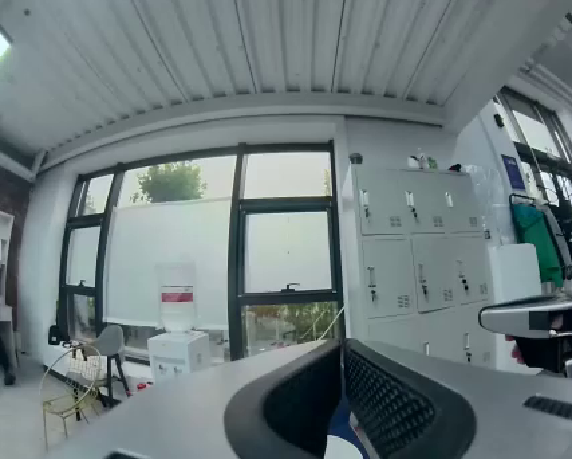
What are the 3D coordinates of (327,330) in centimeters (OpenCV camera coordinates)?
(35.0, 93.8, 172.0)

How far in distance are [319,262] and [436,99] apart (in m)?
2.27

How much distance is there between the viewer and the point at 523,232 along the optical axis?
1042 mm

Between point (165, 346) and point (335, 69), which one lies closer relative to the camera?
point (165, 346)

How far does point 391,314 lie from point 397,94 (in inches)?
87.69

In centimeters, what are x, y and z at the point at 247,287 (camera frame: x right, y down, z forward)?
(-37.5, 53.8, 190.1)

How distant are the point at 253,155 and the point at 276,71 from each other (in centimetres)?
90.3

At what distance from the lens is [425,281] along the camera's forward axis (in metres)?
0.97

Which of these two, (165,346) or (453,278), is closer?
(453,278)

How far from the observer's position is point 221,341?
182.8cm

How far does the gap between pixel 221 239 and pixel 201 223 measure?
301mm

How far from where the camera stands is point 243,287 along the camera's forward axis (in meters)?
1.89

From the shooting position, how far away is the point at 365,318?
97.7cm

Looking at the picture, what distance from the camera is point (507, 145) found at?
164.1 centimetres

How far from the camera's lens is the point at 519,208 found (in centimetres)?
112.9

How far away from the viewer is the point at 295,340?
175.2cm

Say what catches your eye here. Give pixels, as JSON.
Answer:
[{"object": "water dispenser", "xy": [177, 337]}, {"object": "white cushion", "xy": [339, 456]}]

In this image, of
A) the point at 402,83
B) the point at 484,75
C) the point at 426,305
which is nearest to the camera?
the point at 426,305
